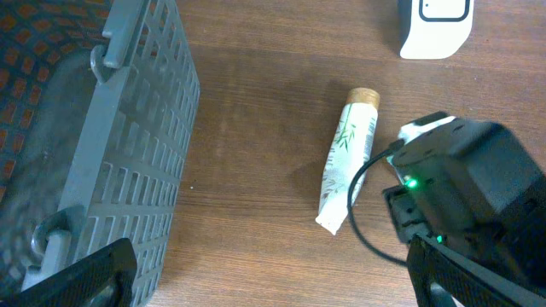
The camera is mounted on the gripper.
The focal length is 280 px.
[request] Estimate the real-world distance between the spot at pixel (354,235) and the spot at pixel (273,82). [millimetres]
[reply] 273 mm
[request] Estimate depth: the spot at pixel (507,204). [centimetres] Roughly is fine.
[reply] 15 cm
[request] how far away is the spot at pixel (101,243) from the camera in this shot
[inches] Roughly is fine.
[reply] 8 in
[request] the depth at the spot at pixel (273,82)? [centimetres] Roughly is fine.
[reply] 46 cm
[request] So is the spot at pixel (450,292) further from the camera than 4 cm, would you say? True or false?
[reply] True
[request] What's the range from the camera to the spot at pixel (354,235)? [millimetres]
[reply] 404 mm
